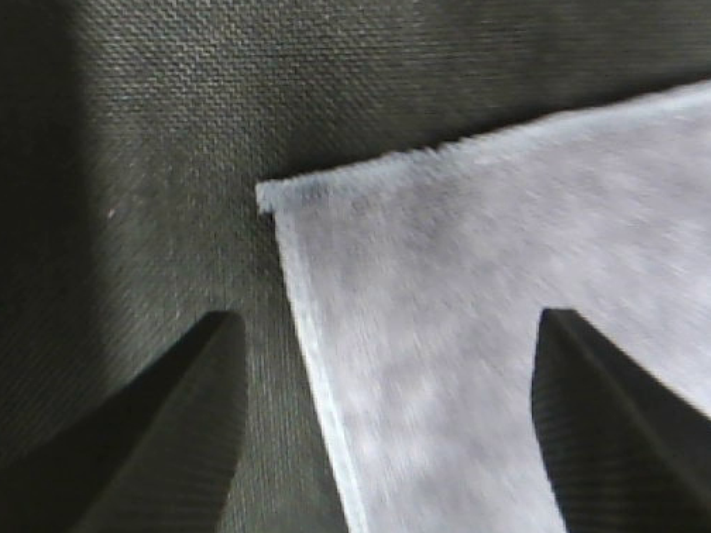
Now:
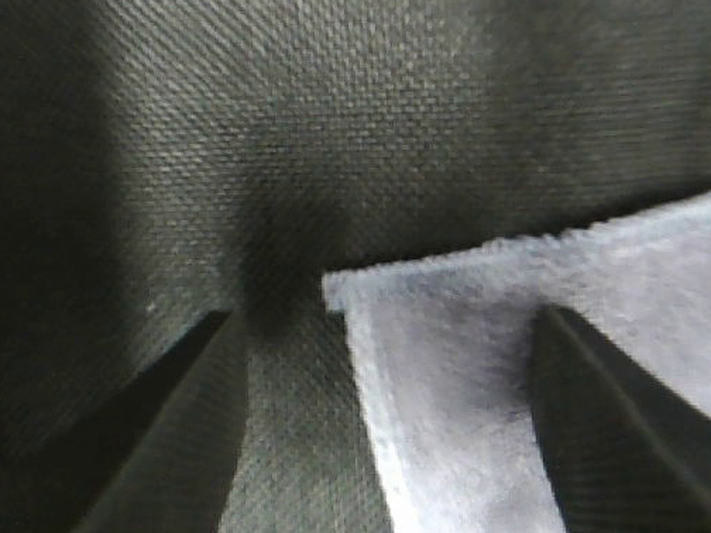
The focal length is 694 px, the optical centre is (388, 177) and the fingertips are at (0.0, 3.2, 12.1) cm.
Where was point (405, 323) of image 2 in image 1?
[321, 219]
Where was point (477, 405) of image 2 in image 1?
[376, 282]
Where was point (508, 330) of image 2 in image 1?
[399, 223]
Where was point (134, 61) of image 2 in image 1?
[100, 8]
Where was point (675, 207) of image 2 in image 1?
[521, 128]
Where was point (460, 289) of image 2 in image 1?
[364, 192]
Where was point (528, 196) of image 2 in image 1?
[415, 120]
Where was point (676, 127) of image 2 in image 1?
[524, 69]
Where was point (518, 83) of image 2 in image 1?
[409, 33]
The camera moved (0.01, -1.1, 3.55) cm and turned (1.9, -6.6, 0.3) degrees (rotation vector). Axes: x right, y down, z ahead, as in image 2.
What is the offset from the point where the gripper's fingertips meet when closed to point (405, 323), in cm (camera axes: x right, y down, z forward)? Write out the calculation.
Same point in image 1: (321, 219)
Lens distortion: small
With the camera's turn undone = (321, 219) rotated by (-1.9, 6.6, -0.3) degrees = (401, 242)
Disparity in y = 242 − 323 = -81 px
Pixels from centre = 242 − 177 = 65 px
Depth = (focal length × move down − pixels from centre × move ahead) ÷ disparity = (694 × (-1.1) − 65 × 3.55) ÷ (-81) = (-763.4 − 230.75) ÷ (-81) = -994.15 ÷ (-81) = 12.3 cm
Right of the camera = (x − centre x) × depth ÷ focal length = (405 − 388) × 12.3 ÷ 694 = 0.3 cm
Down from the camera = (y − centre y) × depth ÷ focal length = (323 − 177) × 12.3 ÷ 694 = 2.6 cm
Offset = (right, down, depth) − fingertips = (0.3, 2.6, 12.3) − (0.0, 3.2, 12.1) = (0.3, -0.6, 0.2) cm
Between the fingers? yes
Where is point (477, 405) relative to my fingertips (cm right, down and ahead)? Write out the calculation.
Same point in image 1: (376, 282)
Lens distortion: small
With the camera's turn undone = (376, 282) rotated by (-1.9, 6.6, -0.3) degrees = (457, 306)
Disparity in y = 306 − 405 = -99 px
Pixels from centre = 306 − 177 = 129 px
Depth = (focal length × move down − pixels from centre × move ahead) ÷ disparity = (694 × (-1.1) − 129 × 3.55) ÷ (-99) = (-763.4 − 457.95) ÷ (-99) = -1221.35 ÷ (-99) = 12.3 cm
Right of the camera = (x − centre x) × depth ÷ focal length = (477 − 388) × 12.3 ÷ 694 = 1.6 cm
Down from the camera = (y − centre y) × depth ÷ focal length = (405 − 177) × 12.3 ÷ 694 = 4.0 cm
Offset = (right, down, depth) − fingertips = (1.6, 4.0, 12.3) − (0.0, 3.2, 12.1) = (1.6, 0.8, 0.2) cm
Between the fingers? yes
